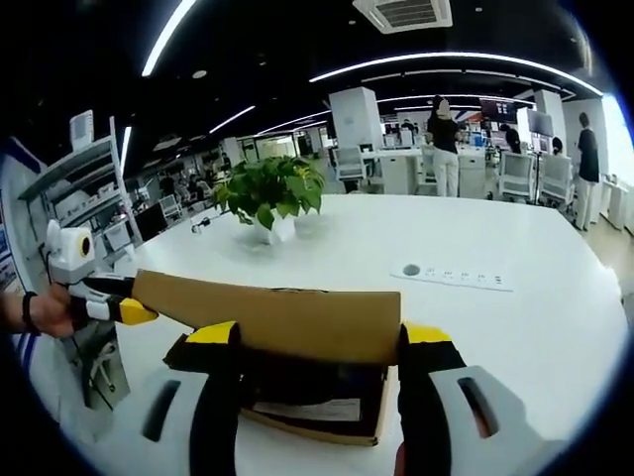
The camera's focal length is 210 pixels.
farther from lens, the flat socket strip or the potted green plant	The potted green plant
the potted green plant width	28.1 centimeters
